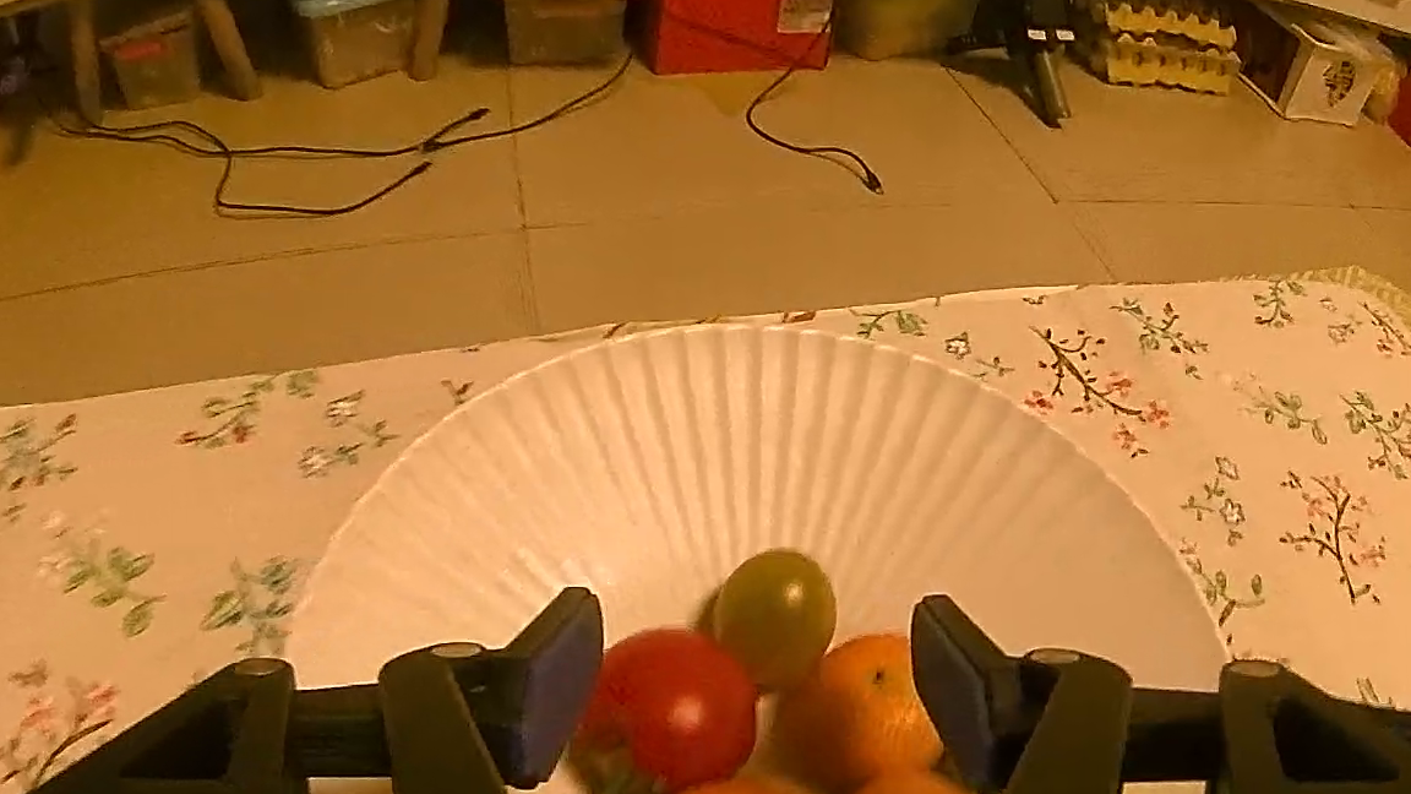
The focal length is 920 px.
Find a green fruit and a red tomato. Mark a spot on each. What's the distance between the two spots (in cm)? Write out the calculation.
Green fruit: at (773, 618), depth ≈ 20.3 cm
Red tomato: at (671, 712), depth ≈ 17.7 cm
Offset across the image ≈ 2.5 cm
Depth offset = 20.3 - 17.7 = 2.6 cm
Distance = √(offset across the image² + depth offset²) = √(2.5² + 2.6²) = 3.6 cm
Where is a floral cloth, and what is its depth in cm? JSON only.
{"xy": [25, 580], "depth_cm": 19.7}
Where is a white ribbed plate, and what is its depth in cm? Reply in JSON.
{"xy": [624, 469], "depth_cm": 22.8}
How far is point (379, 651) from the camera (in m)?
0.180
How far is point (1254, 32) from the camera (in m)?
1.294
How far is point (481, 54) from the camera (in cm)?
105.0
